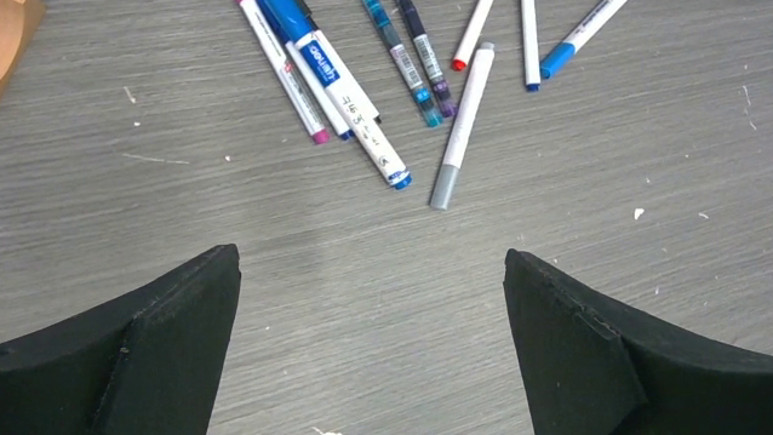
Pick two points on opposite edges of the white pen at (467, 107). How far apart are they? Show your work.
Physical size ≈ 12.2 cm
Opposite edges: (437, 209), (488, 42)
Size in the image = √((488 − 437)² + (209 − 42)²) = 175 px
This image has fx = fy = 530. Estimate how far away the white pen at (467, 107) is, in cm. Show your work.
Distance = focal length × physical size ÷ size in the image = 530 × 12.2 ÷ 175 = 36.9 cm
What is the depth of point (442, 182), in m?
0.352
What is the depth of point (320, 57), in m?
0.317
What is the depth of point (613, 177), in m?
0.400
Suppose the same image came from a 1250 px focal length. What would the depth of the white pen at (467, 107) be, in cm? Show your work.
Distance = focal length × physical size ÷ size in the image = 1250 × 12.2 ÷ 175 = 87.1 cm
